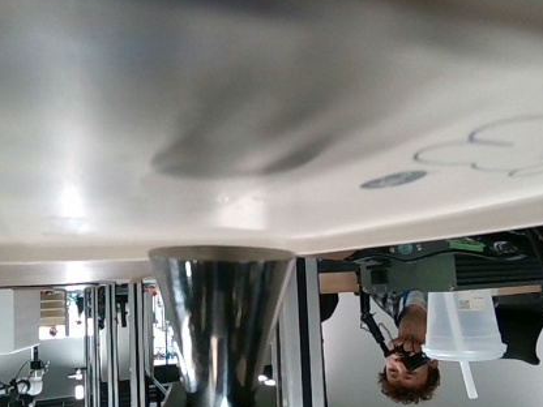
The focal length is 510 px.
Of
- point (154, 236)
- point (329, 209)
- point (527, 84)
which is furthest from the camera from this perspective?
point (154, 236)

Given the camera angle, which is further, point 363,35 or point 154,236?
point 154,236

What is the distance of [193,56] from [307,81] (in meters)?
0.020

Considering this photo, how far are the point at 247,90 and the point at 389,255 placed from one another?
1.465ft

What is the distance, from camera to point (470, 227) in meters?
0.238

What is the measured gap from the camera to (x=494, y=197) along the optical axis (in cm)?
21.1

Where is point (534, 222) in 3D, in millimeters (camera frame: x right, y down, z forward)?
(108, 8, 211)

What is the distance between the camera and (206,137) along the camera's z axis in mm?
108

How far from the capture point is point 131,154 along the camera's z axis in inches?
4.63

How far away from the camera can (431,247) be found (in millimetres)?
459

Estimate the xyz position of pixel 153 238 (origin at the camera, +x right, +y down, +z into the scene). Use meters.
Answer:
(-0.073, 0.021, 0.308)

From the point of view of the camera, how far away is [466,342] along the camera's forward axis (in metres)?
0.719

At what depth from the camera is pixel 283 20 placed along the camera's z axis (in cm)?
6.2

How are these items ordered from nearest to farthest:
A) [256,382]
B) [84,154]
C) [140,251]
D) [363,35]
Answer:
[363,35] → [84,154] → [256,382] → [140,251]

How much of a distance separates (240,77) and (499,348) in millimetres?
765

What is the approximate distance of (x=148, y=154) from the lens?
0.119 meters

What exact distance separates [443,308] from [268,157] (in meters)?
0.689

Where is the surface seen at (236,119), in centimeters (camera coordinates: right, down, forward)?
(-0.7, -1.6, 9.8)

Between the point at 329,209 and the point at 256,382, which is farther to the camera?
the point at 329,209

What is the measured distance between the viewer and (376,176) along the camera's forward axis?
0.159 meters

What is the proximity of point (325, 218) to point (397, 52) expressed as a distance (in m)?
0.190

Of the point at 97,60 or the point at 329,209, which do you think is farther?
the point at 329,209
